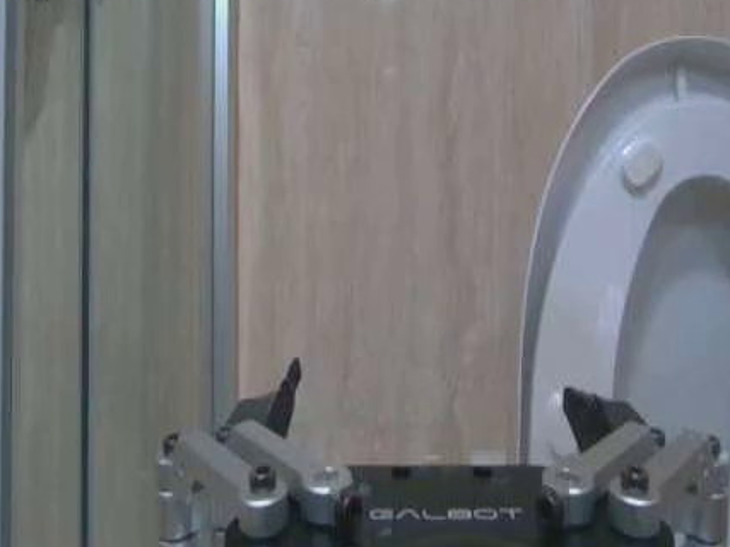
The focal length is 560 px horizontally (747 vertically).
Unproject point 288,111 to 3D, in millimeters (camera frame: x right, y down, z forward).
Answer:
(-131, -206, 937)

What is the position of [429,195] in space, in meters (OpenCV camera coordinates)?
(0.108, -0.099, 0.923)

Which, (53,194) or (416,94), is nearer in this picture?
(53,194)

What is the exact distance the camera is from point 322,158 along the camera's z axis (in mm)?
934

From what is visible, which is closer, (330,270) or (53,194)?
(53,194)

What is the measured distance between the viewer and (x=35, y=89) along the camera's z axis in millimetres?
513

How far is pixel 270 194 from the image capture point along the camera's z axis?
0.940 metres

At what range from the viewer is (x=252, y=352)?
3.080 ft

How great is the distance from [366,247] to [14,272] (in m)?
0.538

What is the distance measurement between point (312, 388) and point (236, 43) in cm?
45.4

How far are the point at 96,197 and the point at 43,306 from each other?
0.330 ft

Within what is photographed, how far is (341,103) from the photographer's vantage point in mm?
931

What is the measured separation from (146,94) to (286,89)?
0.286 m

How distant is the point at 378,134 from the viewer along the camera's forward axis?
928mm

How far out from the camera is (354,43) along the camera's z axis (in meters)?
0.928

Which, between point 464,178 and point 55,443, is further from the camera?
point 464,178

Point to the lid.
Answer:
[619, 257]

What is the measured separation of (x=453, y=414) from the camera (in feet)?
3.015
